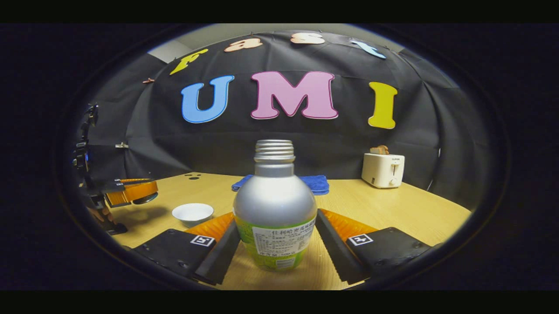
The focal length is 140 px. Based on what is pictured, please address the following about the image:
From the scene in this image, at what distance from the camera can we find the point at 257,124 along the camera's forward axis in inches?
22.89

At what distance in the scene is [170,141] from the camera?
1.778ft

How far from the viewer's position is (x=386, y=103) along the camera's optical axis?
449mm

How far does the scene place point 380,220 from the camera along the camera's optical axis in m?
0.22

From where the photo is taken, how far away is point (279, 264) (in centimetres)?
9.6

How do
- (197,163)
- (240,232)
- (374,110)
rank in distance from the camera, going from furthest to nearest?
1. (197,163)
2. (374,110)
3. (240,232)

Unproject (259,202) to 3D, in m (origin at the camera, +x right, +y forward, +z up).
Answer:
(-0.014, 0.084, -0.030)

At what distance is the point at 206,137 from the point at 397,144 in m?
0.95

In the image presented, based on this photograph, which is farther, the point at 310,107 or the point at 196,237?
the point at 310,107

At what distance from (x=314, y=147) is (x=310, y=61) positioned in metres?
0.46

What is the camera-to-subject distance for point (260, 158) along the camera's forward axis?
92mm

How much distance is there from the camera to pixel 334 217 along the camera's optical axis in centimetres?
11.7

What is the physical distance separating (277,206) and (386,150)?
0.58 m

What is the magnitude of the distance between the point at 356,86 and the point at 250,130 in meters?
0.54

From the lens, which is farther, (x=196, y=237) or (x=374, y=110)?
(x=374, y=110)

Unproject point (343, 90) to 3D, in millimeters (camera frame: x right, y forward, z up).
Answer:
(273, 483, 345)

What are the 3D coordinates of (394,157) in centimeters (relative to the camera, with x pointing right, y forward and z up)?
(40.3, 36.7, 1.3)

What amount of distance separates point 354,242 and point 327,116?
0.56 meters

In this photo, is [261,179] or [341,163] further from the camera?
[341,163]

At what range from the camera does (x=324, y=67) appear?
464 millimetres

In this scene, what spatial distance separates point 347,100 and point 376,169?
34.6 centimetres

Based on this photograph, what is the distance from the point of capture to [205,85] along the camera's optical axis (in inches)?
20.06

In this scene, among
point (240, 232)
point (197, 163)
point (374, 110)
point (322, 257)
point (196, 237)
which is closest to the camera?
point (196, 237)
